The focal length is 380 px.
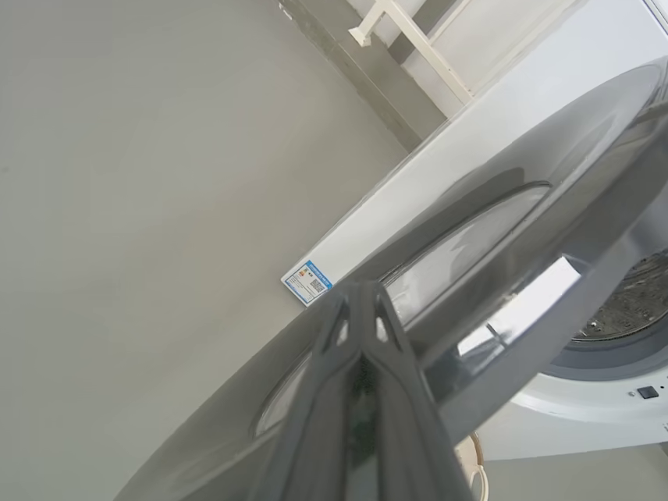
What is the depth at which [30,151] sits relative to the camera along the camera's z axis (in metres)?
0.722

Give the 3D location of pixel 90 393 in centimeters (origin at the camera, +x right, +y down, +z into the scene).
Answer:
(-37.3, 22.1, 59.9)

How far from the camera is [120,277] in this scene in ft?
2.343

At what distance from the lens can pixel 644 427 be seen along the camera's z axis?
0.486 meters

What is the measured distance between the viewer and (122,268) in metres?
0.723

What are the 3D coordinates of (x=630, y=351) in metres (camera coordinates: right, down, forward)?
(0.399, 0.137, 0.472)

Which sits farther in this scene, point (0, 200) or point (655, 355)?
point (0, 200)

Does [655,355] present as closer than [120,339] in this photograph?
Yes

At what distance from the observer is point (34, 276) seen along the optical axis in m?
0.631

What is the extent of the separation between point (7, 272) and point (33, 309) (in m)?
0.071

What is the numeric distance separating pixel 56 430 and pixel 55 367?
0.297 ft

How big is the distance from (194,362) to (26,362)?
24.7cm

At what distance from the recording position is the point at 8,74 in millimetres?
762

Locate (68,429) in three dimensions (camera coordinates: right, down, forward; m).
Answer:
(-0.382, 0.259, 0.559)

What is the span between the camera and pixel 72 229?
0.701 m

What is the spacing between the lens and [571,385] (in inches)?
20.50

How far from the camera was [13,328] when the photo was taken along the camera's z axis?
0.581m

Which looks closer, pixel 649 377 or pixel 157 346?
pixel 649 377

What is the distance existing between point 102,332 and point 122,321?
1.36 inches

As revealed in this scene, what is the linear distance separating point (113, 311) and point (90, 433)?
196mm

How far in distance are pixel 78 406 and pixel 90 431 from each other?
0.136 feet
